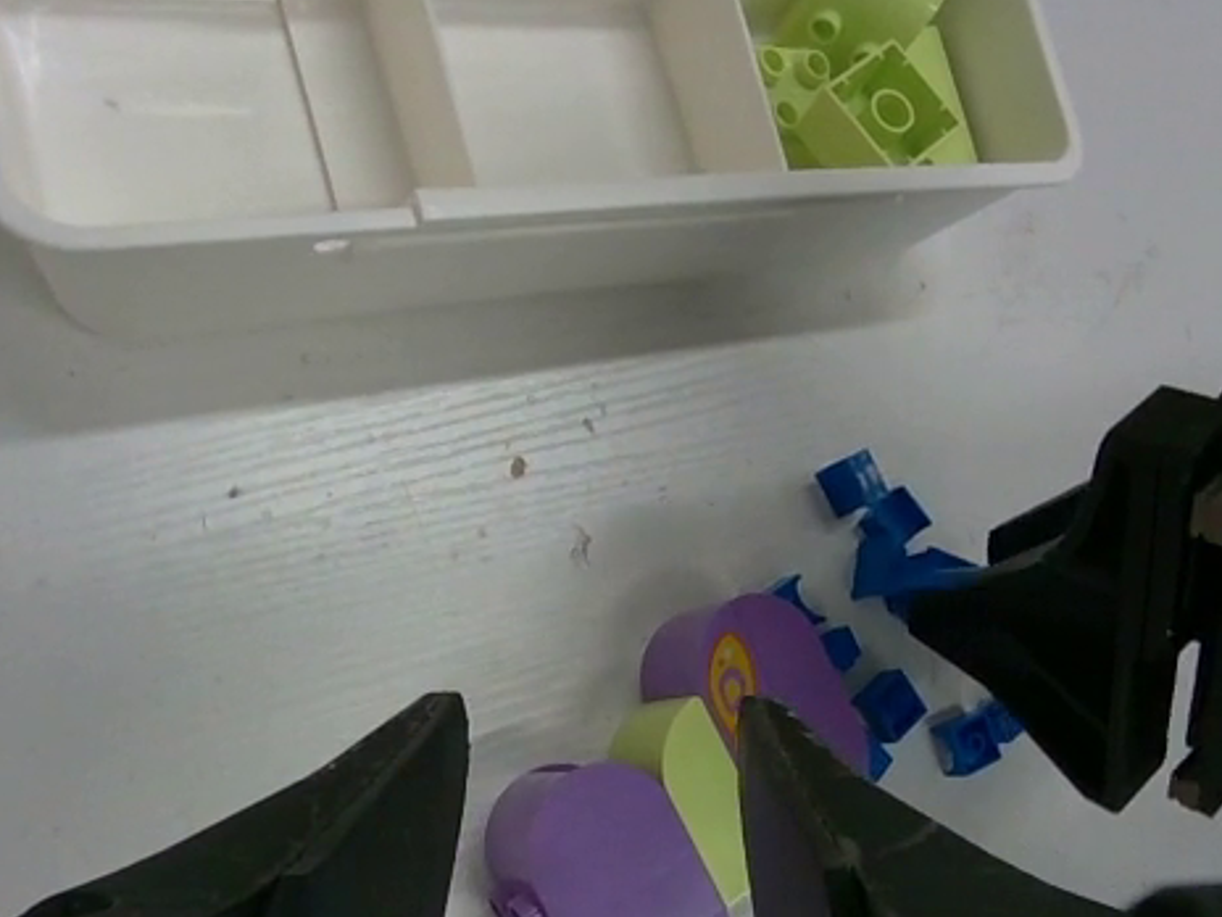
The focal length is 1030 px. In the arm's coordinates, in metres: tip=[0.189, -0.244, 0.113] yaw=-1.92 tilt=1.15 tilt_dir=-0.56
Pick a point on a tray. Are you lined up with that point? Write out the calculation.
Tray: pixel (520, 235)
Where the gripper would land if it went straight down: (438, 762)
Offset right in the picture ≈ 0.001 m
Offset up in the picture ≈ 0.110 m
Picture right, in the arm's axes = (cos(yaw), sin(yaw)) = (cos(-1.92), sin(-1.92)) = (-0.342, -0.940)
Picture up, in the arm's axes = (-sin(yaw), cos(yaw)) = (0.940, -0.342)
Move = offset right × picture right + offset up × picture up = 0.001 × (-0.342, -0.940) + 0.110 × (0.940, -0.342) = (0.103, -0.039) m
Goal = tip + move = (0.189, -0.244) + (0.103, -0.039) = (0.292, -0.283) m
Length of the move = √(0.103² + (-0.039)²) = 0.110 m
Lined up (within 0.02 m)? 0.110 ≥ 0.02, so no
